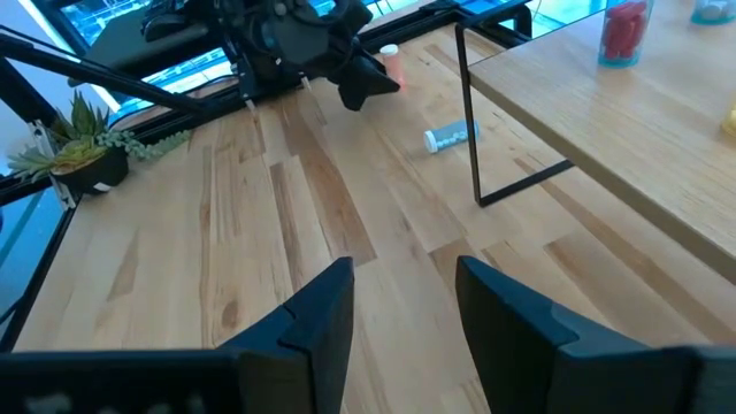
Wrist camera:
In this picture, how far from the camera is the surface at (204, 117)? About 67 cm
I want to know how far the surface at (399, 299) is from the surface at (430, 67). About 43 cm
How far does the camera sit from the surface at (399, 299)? About 33 cm
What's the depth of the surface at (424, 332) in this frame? About 30 cm
